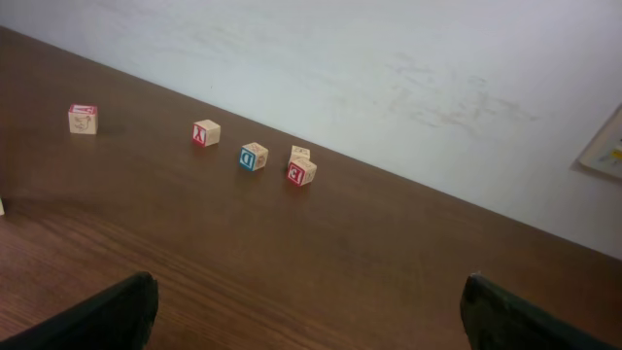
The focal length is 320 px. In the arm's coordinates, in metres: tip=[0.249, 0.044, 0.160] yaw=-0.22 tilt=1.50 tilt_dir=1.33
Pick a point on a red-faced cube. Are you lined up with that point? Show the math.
Red-faced cube: pixel (301, 170)
Where the gripper would land if lowered straight down: below the image
Error right in the image ≈ 0.029 m
Error up in the image ≈ 0.347 m
Image right, in the arm's axes = (cos(yaw), sin(yaw)) = (cos(-0.22), sin(-0.22)) = (0.976, -0.218)
Image up, in the arm's axes = (-sin(yaw), cos(yaw)) = (0.218, 0.976)
Move = error right × image right + error up × image up = 0.029 × (0.976, -0.218) + 0.347 × (0.218, 0.976) = (0.104, 0.332) m
Target = tip + move = (0.249, 0.044) + (0.104, 0.332) = (0.353, 0.376) m
Distance to move = √(0.104² + 0.332²) = 0.348 m
Lined up (within 0.02 m)? 0.348 ≥ 0.02, so no
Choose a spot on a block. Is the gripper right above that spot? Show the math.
Block: pixel (254, 156)
Where the gripper would land if lowered straight down: below the image
Error right in the image ≈ -0.044 m
Error up in the image ≈ 0.355 m
Image right, in the arm's axes = (cos(yaw), sin(yaw)) = (cos(-0.22), sin(-0.22)) = (0.976, -0.218)
Image up, in the arm's axes = (-sin(yaw), cos(yaw)) = (0.218, 0.976)
Move = error right × image right + error up × image up = -0.044 × (0.976, -0.218) + 0.355 × (0.218, 0.976) = (0.034, 0.356) m
Target = tip + move = (0.249, 0.044) + (0.034, 0.356) = (0.283, 0.400) m
Distance to move = √(0.034² + 0.356²) = 0.358 m
Lined up (within 0.02 m)? 0.358 ≥ 0.02, so no
